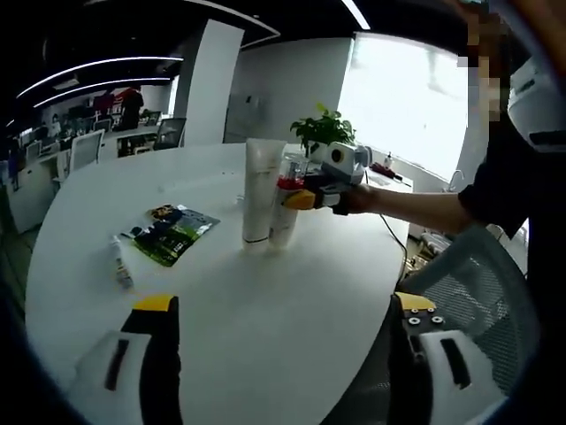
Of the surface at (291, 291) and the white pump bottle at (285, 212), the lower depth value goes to the surface at (291, 291).
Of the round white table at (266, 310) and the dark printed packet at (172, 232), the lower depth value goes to the round white table.
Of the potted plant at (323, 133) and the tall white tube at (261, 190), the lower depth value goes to the tall white tube.
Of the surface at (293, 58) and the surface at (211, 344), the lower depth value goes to the surface at (211, 344).
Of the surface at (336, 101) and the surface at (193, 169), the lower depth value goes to the surface at (193, 169).
